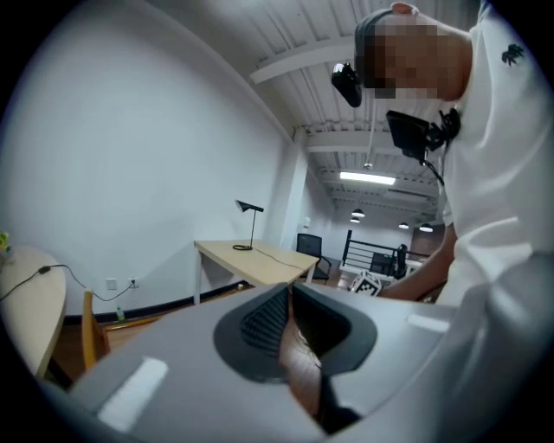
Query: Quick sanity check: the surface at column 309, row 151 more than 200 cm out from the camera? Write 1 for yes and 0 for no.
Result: 1
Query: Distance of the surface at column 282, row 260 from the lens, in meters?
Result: 1.130 m
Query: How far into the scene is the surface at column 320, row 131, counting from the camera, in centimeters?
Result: 214.1 cm
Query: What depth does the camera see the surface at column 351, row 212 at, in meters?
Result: 4.959 m
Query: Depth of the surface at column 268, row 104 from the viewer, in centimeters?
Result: 139.1 cm
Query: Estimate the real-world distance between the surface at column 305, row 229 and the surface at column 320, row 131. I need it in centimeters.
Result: 197.9 cm
